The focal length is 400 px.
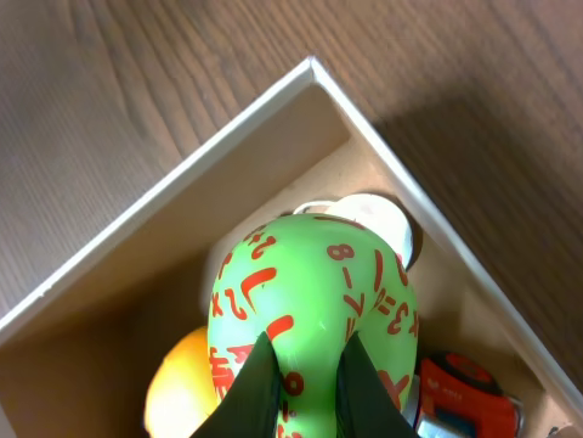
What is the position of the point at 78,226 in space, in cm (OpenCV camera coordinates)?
(-14.3, 0.5, 27.0)

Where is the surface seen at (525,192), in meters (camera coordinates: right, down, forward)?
(0.119, -0.013, 0.195)

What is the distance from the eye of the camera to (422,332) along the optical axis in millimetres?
207

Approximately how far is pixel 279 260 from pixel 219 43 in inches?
7.62

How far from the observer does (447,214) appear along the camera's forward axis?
20.5cm

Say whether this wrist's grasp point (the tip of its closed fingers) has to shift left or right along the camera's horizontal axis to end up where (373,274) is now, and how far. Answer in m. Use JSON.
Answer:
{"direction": "right", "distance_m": 0.018}

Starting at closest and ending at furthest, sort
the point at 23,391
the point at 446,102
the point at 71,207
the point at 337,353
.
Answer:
the point at 337,353
the point at 23,391
the point at 446,102
the point at 71,207

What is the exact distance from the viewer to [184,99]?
0.249 m

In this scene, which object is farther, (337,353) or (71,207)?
(71,207)

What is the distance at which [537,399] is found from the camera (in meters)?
0.192

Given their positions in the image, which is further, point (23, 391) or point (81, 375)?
point (81, 375)

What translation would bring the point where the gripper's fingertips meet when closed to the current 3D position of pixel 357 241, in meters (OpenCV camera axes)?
(0.014, -0.028, 0.010)

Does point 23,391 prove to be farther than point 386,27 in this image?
No

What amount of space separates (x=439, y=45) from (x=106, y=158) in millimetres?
216

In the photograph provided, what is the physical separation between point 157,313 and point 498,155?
21.9 centimetres

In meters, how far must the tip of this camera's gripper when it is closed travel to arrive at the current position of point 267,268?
0.024

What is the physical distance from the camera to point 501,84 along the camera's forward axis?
7.83 inches

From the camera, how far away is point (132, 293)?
226 millimetres

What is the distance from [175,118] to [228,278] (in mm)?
176

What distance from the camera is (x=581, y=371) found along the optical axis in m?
0.187

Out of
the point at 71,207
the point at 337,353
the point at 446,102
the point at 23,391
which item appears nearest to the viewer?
the point at 337,353

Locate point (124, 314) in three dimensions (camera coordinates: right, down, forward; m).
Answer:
(-0.105, 0.060, 0.251)

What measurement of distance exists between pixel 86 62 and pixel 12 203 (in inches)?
4.46

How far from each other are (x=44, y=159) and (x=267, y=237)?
0.245 metres

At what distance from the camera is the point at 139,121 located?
258 millimetres

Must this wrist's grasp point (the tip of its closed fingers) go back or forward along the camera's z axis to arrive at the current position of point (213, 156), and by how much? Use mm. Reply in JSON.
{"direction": "forward", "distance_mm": 46}

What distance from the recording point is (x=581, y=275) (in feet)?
0.615
